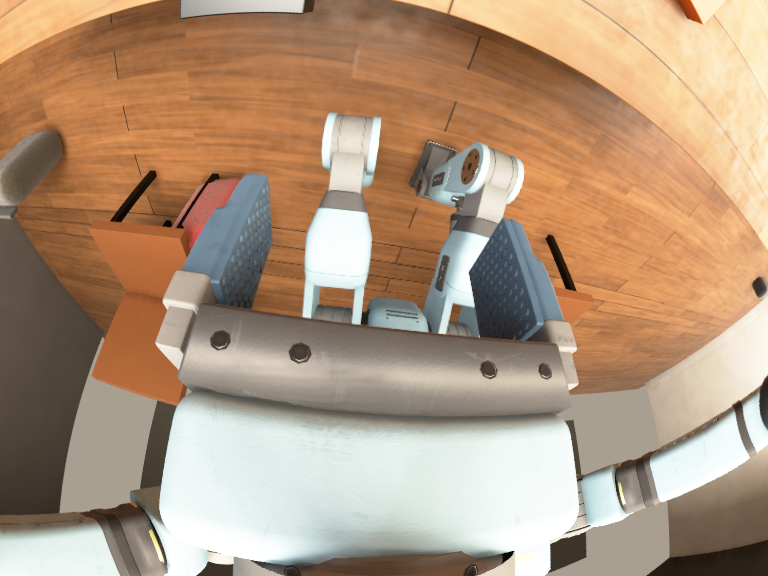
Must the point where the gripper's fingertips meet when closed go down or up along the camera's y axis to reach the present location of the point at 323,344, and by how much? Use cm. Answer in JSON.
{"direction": "down", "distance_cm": 3.8}

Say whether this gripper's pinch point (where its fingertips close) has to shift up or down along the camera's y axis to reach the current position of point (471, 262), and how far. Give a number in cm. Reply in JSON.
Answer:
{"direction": "up", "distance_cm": 2.9}

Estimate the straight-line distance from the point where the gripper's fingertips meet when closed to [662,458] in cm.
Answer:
50.4

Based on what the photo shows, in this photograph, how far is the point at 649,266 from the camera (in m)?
1.580

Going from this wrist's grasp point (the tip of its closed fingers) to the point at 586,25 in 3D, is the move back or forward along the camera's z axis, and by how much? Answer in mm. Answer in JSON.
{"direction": "forward", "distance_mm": 60}

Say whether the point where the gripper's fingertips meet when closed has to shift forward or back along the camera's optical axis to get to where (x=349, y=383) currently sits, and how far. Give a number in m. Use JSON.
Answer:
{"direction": "back", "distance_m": 0.068}

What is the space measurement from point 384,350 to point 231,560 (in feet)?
1.405

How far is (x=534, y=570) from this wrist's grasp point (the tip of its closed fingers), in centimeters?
48.4

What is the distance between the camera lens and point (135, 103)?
83.2cm

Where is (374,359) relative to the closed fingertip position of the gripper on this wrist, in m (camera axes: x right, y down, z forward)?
(-0.001, 0.041, -0.064)

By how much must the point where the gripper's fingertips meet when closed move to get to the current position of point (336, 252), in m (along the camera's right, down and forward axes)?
(-0.093, -0.044, 0.474)

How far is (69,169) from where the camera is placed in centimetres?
99.6

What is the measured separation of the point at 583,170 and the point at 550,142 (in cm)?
23.7

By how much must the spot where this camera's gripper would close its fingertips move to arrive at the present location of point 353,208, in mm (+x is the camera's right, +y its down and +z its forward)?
(-61, -136, 484)

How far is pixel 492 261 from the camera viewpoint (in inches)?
4.97

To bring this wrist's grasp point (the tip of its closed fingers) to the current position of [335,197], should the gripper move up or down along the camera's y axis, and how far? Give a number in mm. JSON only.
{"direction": "up", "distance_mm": 160}

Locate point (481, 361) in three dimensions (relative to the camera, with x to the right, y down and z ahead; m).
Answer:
(0.023, 0.017, 0.070)

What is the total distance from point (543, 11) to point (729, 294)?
390.2 cm

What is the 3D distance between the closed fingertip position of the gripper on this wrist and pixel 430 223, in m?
1.339

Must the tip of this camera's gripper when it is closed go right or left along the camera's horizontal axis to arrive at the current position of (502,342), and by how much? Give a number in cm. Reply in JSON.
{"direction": "right", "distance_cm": 3.1}
